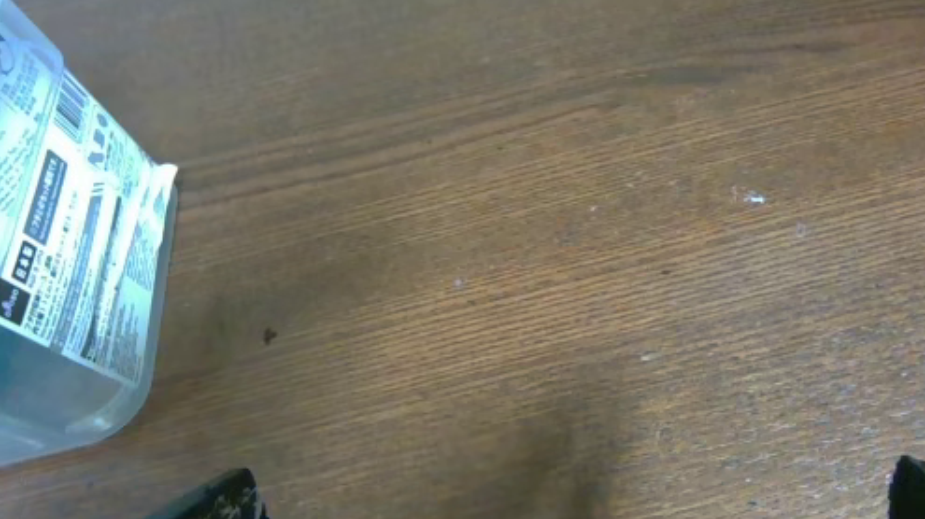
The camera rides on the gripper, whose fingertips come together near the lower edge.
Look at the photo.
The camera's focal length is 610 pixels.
For alignment with the container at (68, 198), would you move the gripper left or right?
left
13 centimeters forward along the gripper axis — would that still leave it short of the container? True or false?
false
